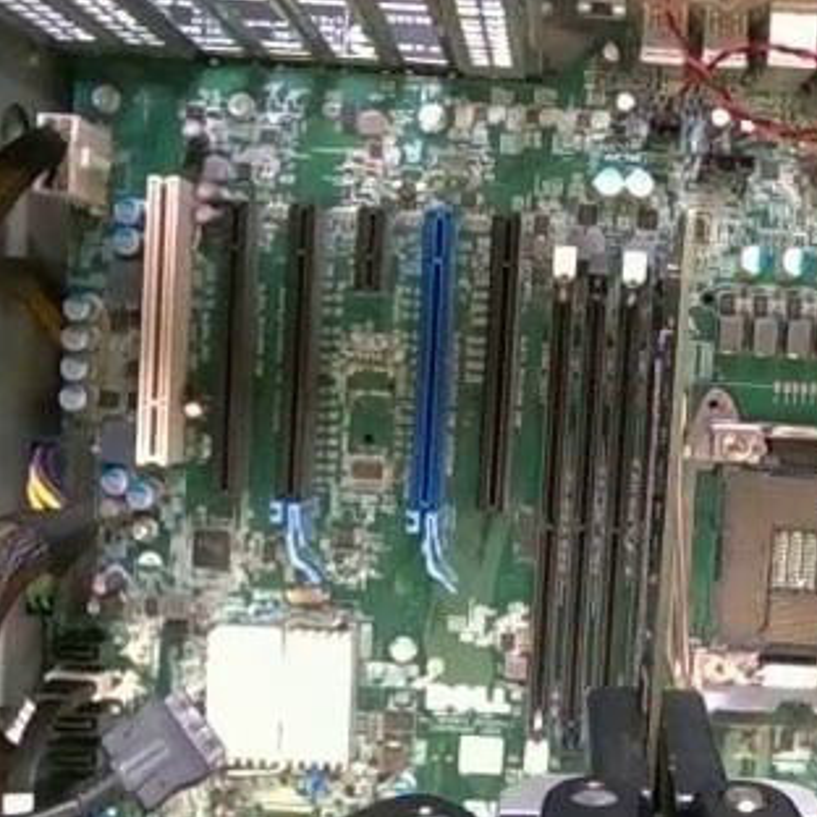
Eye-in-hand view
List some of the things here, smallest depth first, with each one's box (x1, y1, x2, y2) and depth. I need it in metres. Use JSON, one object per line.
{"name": "beige pci slot", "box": [136, 175, 196, 466], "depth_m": 0.298}
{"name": "black pcie slot", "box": [209, 202, 259, 495], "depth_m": 0.307}
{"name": "blue pcie slot", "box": [408, 207, 458, 592], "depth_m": 0.308}
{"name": "black ram slot", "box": [354, 207, 388, 293], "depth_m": 0.308}
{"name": "black pcie slot", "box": [477, 215, 521, 511], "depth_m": 0.309}
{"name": "black ram slot", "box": [278, 207, 319, 498], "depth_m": 0.310}
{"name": "black pcie slot", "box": [589, 288, 652, 686], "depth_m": 0.317}
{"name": "black pcie slot", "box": [560, 275, 610, 744], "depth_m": 0.318}
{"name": "black pcie slot", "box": [529, 283, 573, 720], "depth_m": 0.318}

